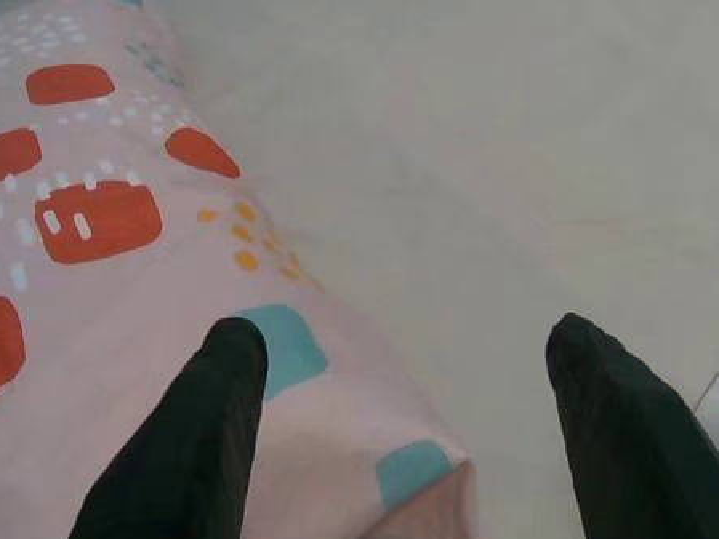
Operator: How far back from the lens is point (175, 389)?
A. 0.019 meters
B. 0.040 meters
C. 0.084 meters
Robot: C.
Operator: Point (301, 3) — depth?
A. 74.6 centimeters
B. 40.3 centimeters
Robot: A.
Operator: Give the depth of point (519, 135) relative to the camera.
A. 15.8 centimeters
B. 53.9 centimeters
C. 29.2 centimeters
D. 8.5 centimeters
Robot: B.
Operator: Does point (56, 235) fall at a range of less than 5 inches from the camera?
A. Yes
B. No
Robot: B.
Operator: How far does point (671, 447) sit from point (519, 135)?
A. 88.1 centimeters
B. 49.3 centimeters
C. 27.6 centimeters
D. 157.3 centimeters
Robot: B.
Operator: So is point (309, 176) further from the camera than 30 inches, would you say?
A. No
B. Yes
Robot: A.
